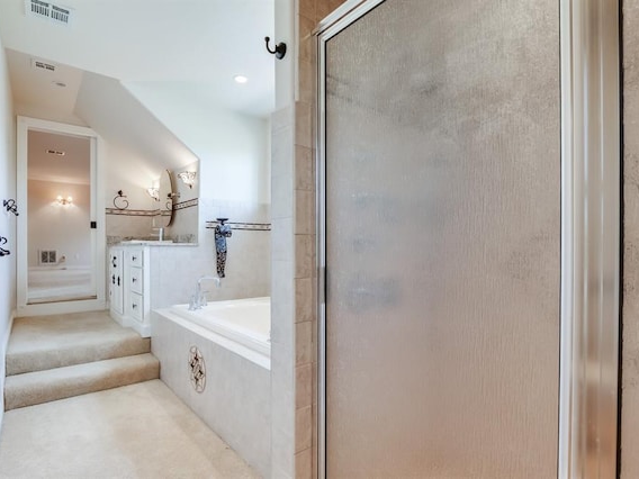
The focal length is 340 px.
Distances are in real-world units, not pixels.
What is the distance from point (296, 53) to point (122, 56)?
7.92 feet

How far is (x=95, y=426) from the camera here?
224 centimetres

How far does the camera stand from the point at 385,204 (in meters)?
1.01

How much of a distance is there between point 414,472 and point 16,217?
512 centimetres

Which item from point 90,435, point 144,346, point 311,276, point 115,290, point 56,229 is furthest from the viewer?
point 56,229

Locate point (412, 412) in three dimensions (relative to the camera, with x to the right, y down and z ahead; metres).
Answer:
(0.25, 0.47, 0.92)

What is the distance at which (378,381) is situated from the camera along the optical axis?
103cm

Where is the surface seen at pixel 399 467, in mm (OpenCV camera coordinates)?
(229, 649, 963)

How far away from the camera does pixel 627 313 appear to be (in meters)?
0.59

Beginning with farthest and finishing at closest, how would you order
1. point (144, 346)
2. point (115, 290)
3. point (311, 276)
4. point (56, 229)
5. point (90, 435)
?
1. point (56, 229)
2. point (115, 290)
3. point (144, 346)
4. point (90, 435)
5. point (311, 276)

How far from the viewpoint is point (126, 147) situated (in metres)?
4.55

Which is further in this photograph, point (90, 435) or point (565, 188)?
point (90, 435)

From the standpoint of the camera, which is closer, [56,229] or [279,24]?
[279,24]

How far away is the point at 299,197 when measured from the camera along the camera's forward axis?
49.4 inches

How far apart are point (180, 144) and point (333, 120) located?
3.14 m

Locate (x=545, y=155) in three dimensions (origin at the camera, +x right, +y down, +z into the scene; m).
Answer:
(0.46, -0.17, 0.68)

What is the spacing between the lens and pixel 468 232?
31.5 inches

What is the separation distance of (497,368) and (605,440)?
0.20 m

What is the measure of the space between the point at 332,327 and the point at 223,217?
10.1ft

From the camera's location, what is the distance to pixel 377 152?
1.03 meters

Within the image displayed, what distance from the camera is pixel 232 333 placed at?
86.1 inches

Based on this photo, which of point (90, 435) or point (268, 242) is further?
point (268, 242)

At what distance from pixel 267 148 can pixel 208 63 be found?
1.43 meters
